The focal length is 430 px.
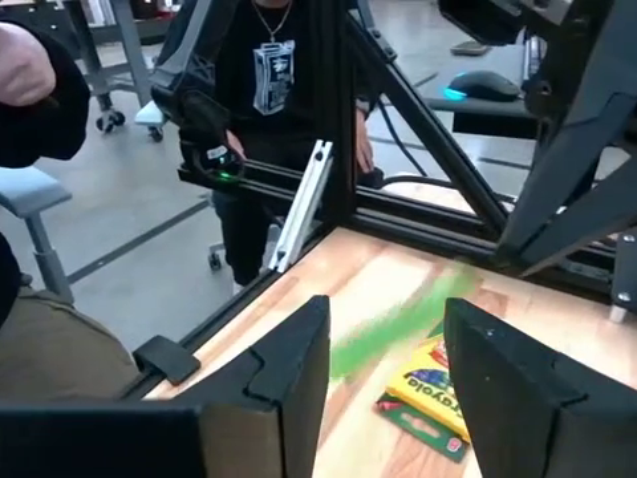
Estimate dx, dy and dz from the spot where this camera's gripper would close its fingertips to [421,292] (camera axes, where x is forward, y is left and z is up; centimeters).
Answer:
(31.2, -8.4, -3.4)

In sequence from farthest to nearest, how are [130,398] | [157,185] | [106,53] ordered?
[106,53], [157,185], [130,398]

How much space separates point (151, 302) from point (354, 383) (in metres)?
1.566

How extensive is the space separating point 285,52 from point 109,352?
1033mm

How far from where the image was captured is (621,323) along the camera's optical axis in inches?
14.34

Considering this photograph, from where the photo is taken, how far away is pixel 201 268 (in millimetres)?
1904

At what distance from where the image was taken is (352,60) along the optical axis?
421mm

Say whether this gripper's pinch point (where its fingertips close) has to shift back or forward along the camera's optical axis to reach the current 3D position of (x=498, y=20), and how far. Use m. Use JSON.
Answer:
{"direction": "forward", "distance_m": 0.051}

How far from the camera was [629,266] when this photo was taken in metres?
0.383

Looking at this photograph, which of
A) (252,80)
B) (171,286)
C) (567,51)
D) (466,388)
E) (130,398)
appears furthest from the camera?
(171,286)

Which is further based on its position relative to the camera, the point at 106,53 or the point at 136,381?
the point at 106,53

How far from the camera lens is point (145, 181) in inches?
106.43

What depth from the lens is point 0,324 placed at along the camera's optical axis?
703 millimetres

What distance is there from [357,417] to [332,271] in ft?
0.582

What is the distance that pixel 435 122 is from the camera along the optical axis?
405 mm

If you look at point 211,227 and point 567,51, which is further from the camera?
point 211,227

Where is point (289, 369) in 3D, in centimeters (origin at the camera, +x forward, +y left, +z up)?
(6.8, 0.4, -2.0)

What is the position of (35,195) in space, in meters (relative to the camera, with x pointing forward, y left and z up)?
(0.786, 0.496, 0.076)

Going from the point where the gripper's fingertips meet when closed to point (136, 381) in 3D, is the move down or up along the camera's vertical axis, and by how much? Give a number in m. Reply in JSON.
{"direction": "down", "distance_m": 0.096}

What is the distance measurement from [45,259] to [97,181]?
198.1 centimetres

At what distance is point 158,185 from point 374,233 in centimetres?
239.8

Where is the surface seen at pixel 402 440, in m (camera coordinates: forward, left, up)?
(0.292, -0.059, -0.139)

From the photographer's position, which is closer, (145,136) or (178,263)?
(178,263)

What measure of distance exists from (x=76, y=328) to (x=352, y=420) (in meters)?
0.636

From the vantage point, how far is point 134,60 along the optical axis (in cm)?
290.2

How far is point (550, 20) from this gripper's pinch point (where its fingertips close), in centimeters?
10.9

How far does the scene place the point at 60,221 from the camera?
2344 mm
